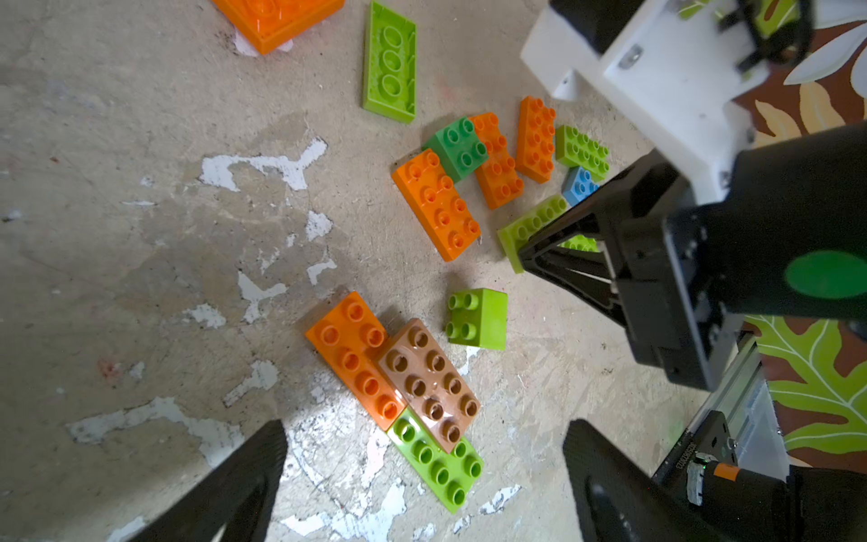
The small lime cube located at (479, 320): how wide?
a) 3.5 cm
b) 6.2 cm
a) 3.5 cm
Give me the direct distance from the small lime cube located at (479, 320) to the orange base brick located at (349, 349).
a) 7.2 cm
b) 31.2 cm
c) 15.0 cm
a) 7.2 cm
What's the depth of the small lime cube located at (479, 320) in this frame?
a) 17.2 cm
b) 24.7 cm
a) 17.2 cm
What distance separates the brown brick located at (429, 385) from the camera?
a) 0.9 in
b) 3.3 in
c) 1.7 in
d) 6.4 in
d) 6.4 in
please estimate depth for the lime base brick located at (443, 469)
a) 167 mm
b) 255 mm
a) 167 mm
